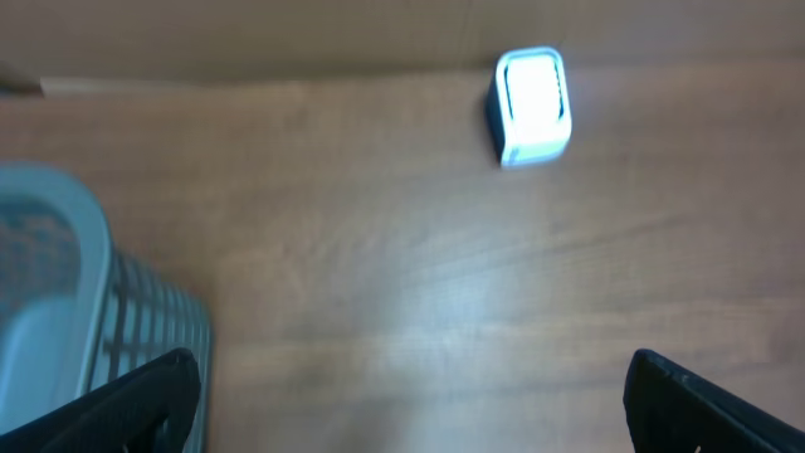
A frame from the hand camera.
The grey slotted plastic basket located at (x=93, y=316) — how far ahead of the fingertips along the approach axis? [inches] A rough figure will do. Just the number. 4
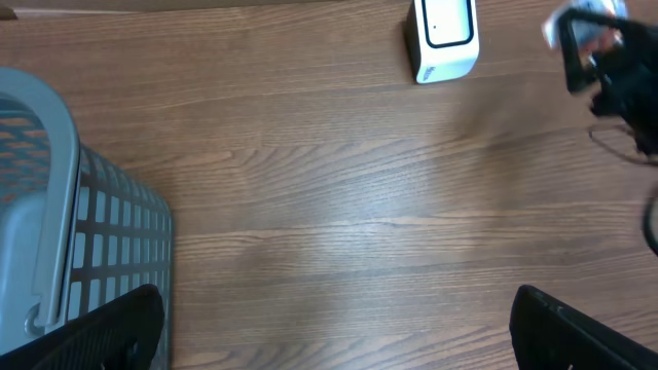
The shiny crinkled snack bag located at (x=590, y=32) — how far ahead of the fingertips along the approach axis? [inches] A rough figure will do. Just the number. 10
